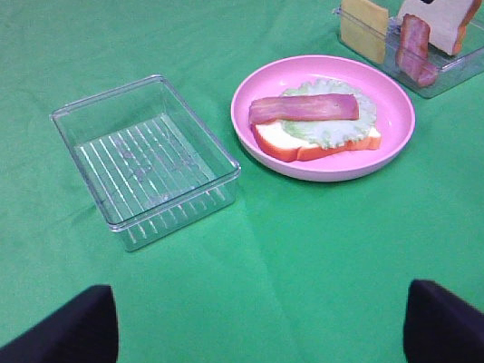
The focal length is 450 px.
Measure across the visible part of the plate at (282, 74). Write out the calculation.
Physical size: about 20.9 cm
Edge pixels: (231, 118), (414, 118)
Apparent size = 414 - 231 = 183 px
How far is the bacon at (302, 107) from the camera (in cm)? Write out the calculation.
Physical size: about 12.5 cm
Edge pixels: (250, 110), (357, 105)
Apparent size = sqrt((357 - 250)^2 + (110 - 105)^2) = 107 px
Distance = focal length * physical size / apparent size = 450 * 12.5 / 107 = 52.6 cm
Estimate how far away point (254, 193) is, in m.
0.475
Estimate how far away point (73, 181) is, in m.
0.487
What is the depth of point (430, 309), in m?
0.105
